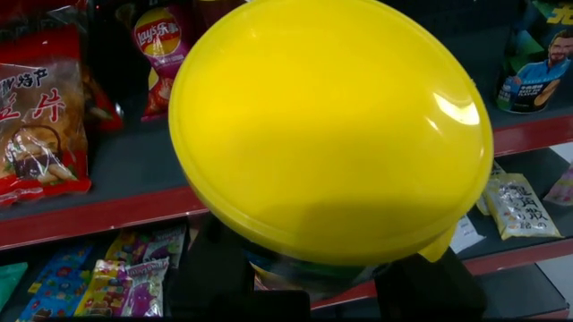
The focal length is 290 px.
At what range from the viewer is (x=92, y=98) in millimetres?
473

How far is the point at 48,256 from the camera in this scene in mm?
778

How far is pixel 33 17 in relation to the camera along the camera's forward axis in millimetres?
456

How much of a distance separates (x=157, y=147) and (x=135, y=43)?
0.171m

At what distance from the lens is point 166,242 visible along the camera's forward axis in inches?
30.72

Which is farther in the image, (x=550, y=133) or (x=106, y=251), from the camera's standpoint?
(x=106, y=251)

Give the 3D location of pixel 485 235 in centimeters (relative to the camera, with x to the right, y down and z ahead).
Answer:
(47.8, 17.4, 70.1)

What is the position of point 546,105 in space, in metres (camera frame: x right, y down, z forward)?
(0.330, -0.075, 0.371)

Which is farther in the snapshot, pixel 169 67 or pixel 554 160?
pixel 554 160

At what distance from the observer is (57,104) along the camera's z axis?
0.398 meters

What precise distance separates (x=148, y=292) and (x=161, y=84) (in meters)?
0.490

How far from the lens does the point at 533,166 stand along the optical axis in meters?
0.820

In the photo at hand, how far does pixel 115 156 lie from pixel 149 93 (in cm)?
11.7

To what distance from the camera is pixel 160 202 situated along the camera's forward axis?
35.3 centimetres

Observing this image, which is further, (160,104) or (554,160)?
(554,160)

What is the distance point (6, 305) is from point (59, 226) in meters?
0.577

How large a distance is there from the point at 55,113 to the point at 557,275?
142.5cm

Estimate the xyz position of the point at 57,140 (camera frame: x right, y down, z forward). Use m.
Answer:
(-0.311, -0.032, 0.384)

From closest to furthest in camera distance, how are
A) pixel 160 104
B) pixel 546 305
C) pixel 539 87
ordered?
pixel 539 87
pixel 160 104
pixel 546 305

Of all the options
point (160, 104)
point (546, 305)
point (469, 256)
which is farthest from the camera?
point (546, 305)

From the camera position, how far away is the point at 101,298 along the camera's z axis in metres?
0.685

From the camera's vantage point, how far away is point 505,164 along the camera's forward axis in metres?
0.829

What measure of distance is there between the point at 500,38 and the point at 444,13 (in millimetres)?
114
